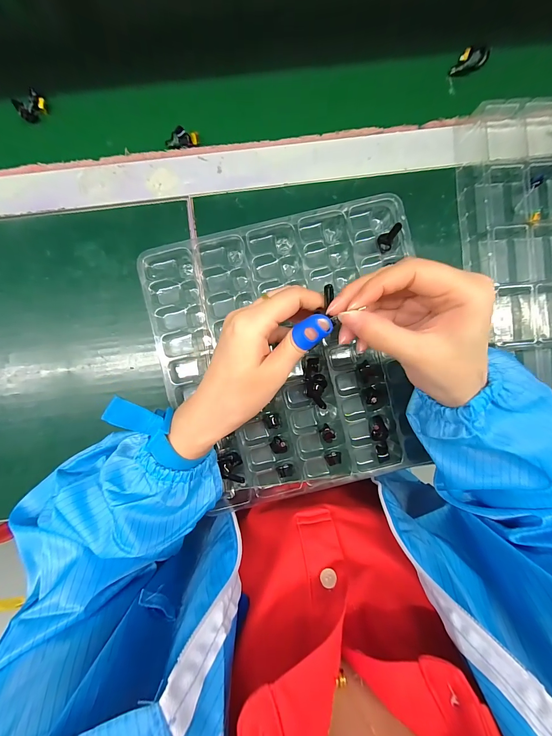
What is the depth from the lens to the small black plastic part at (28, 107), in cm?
29.5
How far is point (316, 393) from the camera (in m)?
0.269
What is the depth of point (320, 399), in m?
0.267
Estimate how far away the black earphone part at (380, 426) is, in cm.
27.9
